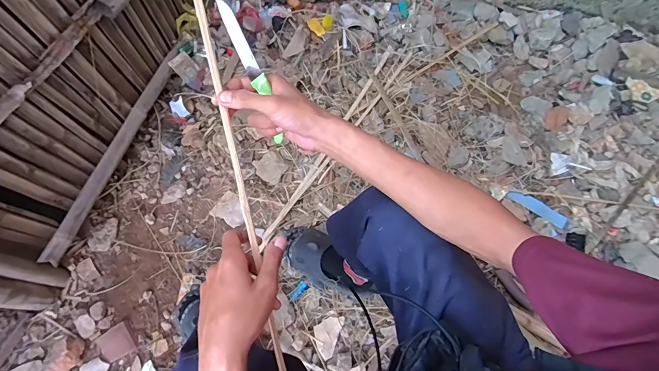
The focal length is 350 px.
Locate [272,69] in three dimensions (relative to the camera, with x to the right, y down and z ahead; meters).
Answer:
(-0.206, -0.421, 1.257)

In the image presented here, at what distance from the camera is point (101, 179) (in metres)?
1.064

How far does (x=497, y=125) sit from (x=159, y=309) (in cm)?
122.8

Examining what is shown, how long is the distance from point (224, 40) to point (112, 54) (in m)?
0.386

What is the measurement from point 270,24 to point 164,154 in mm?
642

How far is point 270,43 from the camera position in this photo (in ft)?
4.289

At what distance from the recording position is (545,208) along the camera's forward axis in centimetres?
110.8

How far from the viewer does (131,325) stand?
0.984 meters

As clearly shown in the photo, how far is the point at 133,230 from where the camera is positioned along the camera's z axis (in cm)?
109.9

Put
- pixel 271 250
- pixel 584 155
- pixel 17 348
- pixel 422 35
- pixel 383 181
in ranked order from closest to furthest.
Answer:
pixel 271 250
pixel 383 181
pixel 17 348
pixel 584 155
pixel 422 35

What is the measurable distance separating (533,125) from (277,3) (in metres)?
1.060

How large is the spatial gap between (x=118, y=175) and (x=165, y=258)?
0.341 metres

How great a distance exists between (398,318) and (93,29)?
42.14 inches

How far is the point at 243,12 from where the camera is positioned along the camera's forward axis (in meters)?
1.342

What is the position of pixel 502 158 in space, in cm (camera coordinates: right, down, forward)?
(57.8, -9.2, 115.8)

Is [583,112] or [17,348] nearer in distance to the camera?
[17,348]

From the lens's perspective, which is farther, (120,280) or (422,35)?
(422,35)

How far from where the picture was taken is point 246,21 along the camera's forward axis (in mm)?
1307

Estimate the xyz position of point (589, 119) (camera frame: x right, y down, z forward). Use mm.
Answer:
(936, -239, 1245)

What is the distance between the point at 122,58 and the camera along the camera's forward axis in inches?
42.31

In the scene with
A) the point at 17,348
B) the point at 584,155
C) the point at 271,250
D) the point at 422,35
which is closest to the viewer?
the point at 271,250

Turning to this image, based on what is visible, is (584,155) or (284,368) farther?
(584,155)

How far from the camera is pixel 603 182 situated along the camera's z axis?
1.138 m
